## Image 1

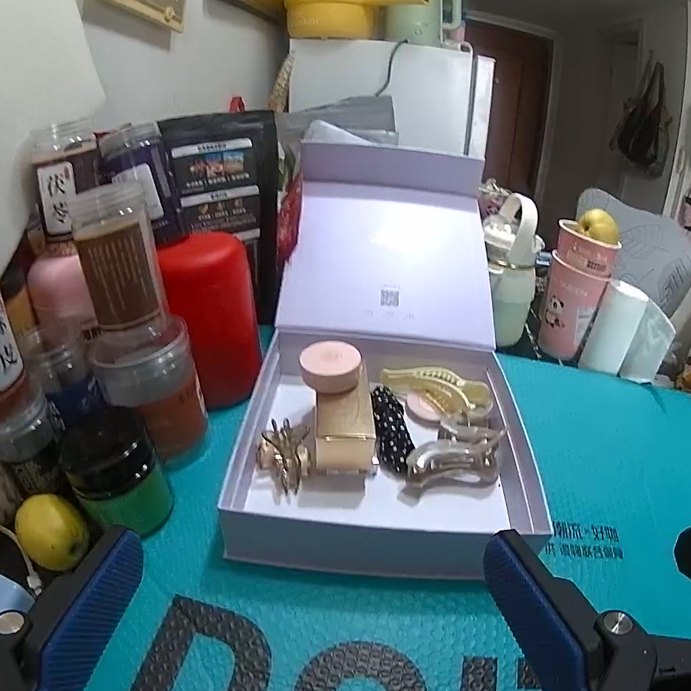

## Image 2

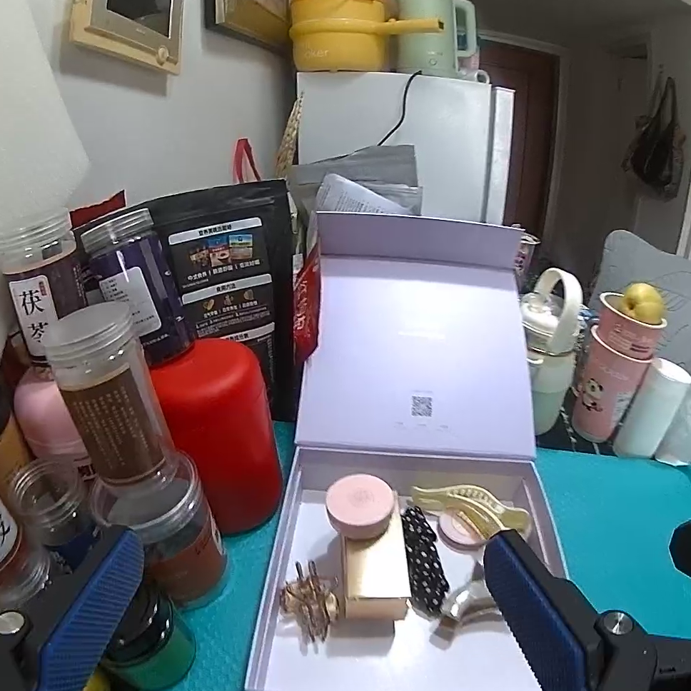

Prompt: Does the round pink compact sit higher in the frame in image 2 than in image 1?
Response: no

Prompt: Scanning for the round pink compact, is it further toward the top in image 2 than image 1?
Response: no

